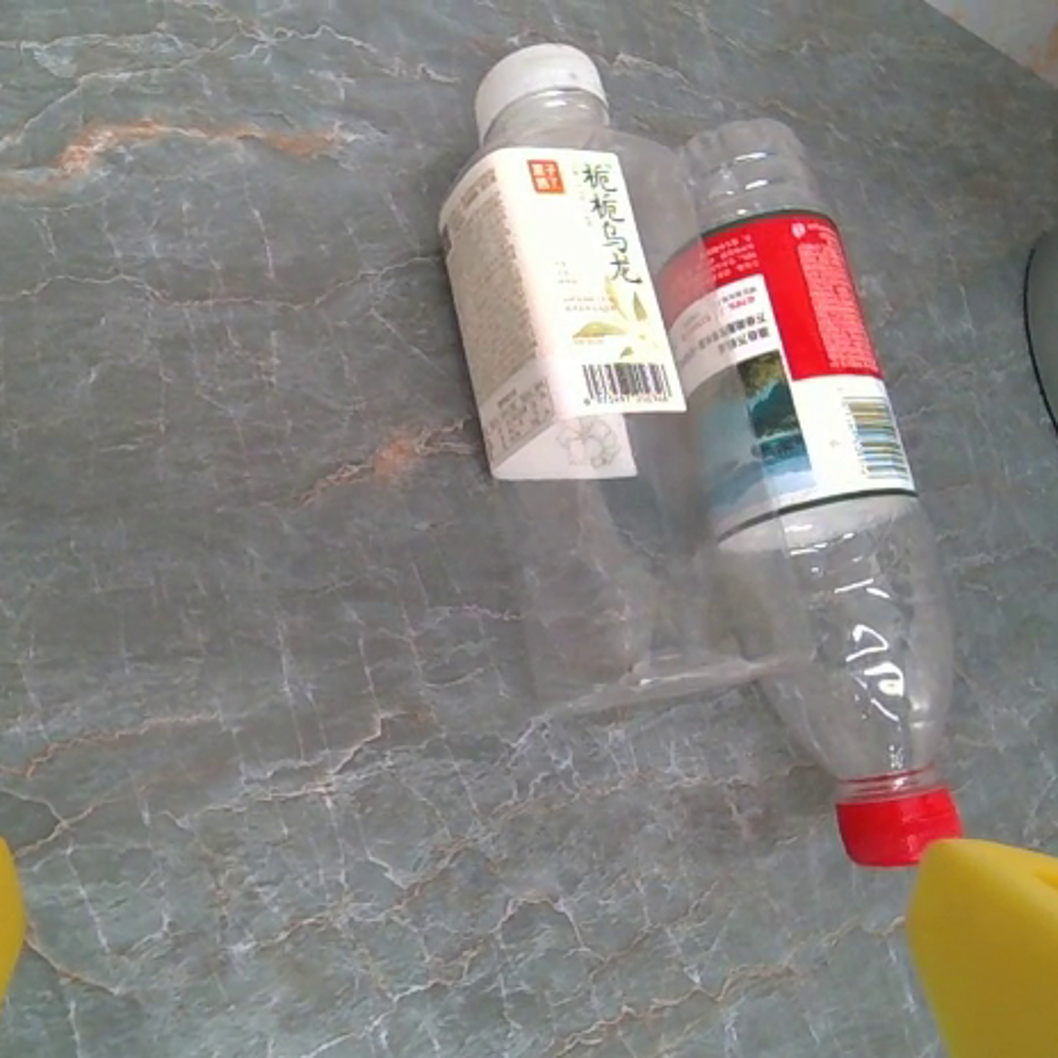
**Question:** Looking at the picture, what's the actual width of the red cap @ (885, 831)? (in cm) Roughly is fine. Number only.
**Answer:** 2

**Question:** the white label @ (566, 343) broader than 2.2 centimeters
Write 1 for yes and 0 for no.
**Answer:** 1

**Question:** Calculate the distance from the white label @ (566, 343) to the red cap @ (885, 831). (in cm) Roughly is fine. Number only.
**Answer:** 16

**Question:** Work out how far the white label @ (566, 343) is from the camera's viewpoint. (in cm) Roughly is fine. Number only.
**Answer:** 23

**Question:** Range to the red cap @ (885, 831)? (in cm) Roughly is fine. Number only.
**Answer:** 25

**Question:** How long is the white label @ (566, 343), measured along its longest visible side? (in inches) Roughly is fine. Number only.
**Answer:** 4

